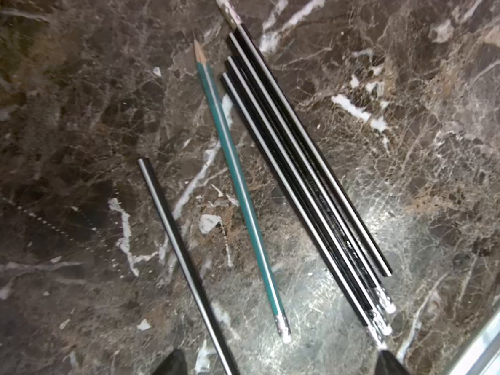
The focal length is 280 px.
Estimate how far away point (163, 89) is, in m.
0.170
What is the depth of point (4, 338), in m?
0.172
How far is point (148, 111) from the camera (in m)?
0.171
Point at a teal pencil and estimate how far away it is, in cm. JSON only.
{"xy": [206, 74], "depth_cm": 16.7}
